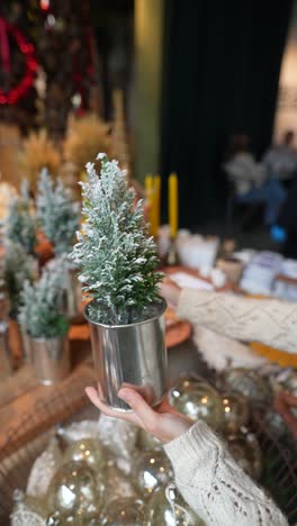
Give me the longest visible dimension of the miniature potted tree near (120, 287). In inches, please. 11.9 inches.
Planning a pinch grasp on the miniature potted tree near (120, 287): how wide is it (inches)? 3.7 inches.
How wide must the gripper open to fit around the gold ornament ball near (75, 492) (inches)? 3.3 inches.
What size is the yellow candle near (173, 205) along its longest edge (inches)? 6.4 inches.
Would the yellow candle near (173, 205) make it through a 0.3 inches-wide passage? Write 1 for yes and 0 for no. 0
